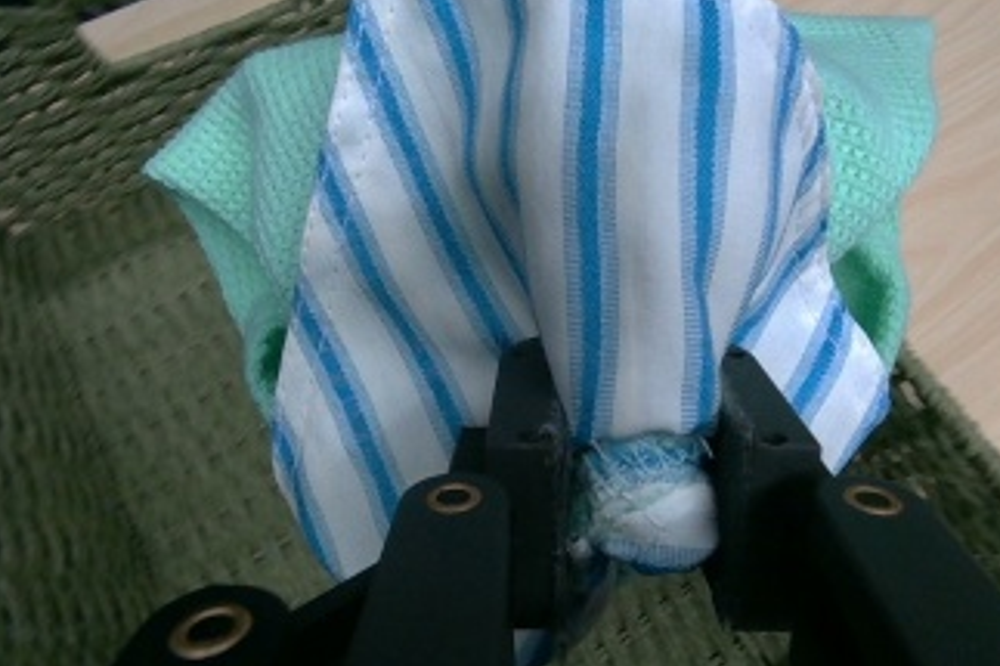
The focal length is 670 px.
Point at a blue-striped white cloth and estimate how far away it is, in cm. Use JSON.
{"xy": [571, 196], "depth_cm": 8.2}
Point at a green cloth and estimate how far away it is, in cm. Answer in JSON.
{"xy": [236, 162], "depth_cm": 13.0}
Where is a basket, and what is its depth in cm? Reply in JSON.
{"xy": [97, 500], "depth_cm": 26.3}
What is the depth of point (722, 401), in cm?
8.7
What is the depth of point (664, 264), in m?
0.08
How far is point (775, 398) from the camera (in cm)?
8.6
